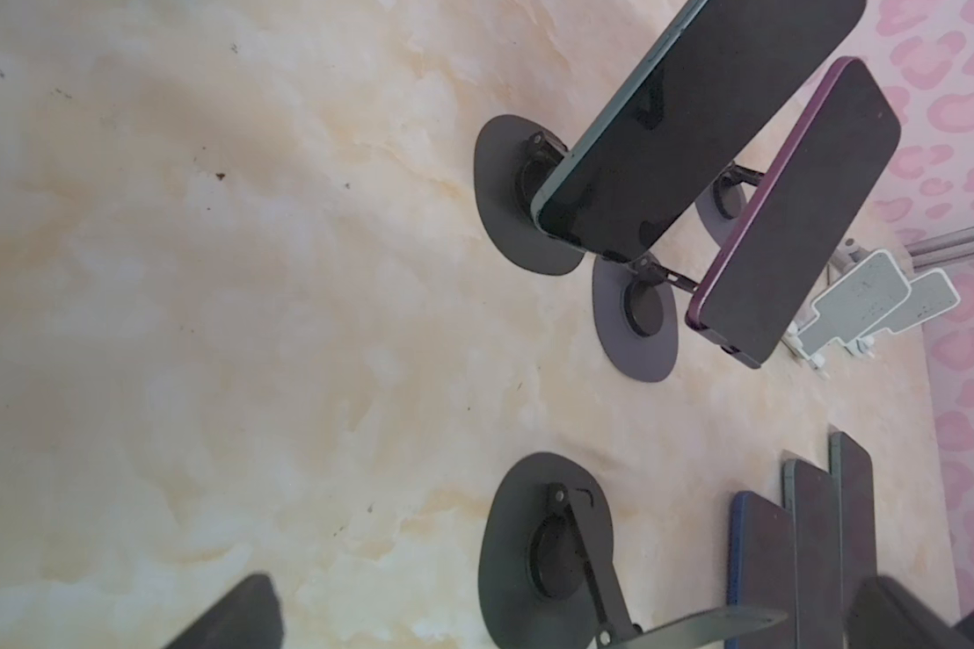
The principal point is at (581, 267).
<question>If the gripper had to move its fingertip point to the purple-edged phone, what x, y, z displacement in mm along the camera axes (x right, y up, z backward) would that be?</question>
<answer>(142, 111, -206)</answer>
